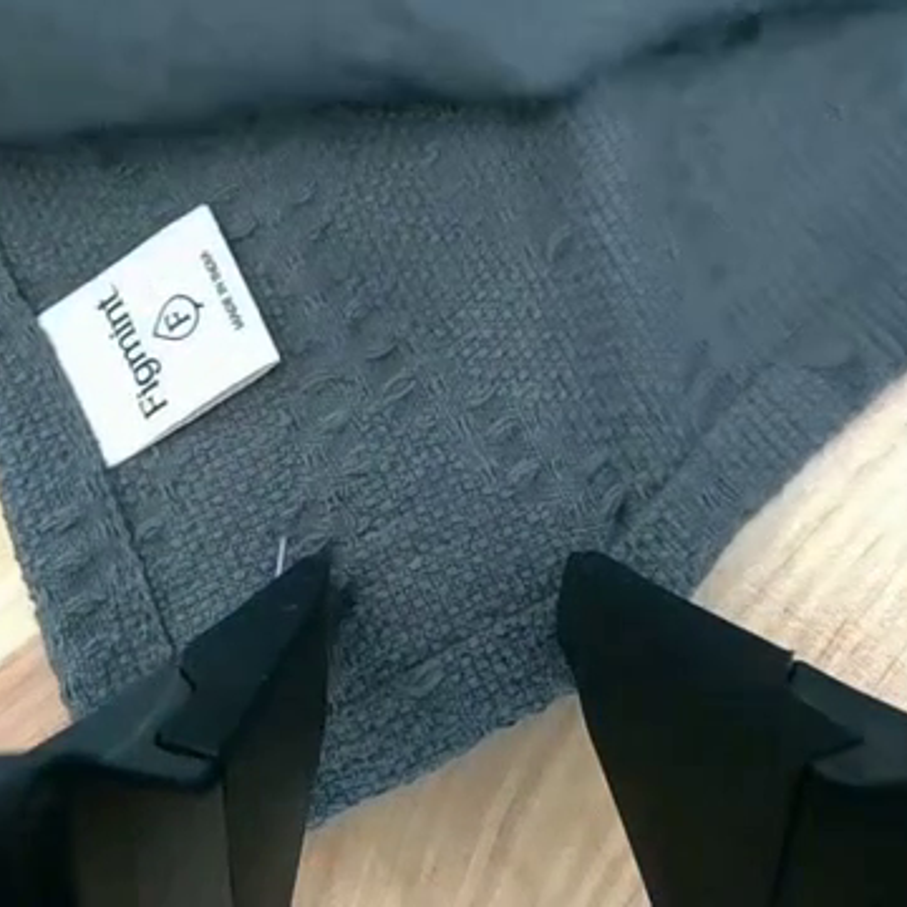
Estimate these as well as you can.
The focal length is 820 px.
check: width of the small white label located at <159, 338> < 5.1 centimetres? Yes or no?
yes
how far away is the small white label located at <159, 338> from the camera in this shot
Roughly 11.3 centimetres.
